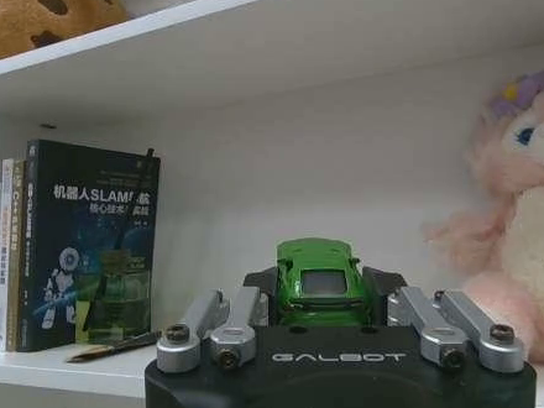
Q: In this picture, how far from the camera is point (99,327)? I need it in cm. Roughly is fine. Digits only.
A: 63
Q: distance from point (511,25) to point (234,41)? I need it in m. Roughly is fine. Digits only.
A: 0.28
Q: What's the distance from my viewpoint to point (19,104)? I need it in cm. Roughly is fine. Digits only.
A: 69
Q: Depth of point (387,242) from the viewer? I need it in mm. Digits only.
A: 586
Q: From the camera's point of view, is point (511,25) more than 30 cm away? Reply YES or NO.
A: YES
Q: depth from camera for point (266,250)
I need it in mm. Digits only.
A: 663
